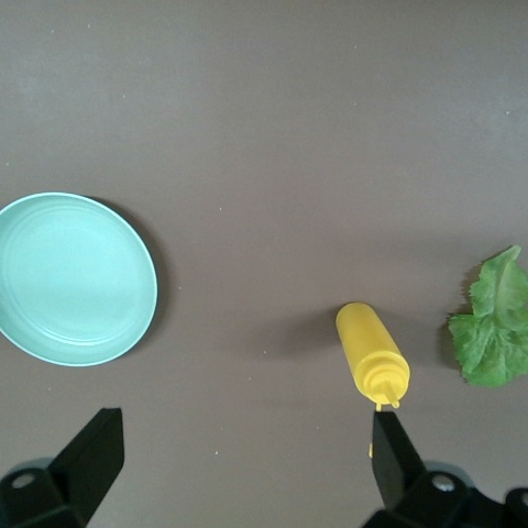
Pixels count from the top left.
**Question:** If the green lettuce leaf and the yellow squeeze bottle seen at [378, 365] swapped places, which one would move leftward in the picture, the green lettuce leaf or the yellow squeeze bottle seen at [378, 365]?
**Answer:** The green lettuce leaf.

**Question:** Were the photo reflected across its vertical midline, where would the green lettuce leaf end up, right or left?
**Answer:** Left.

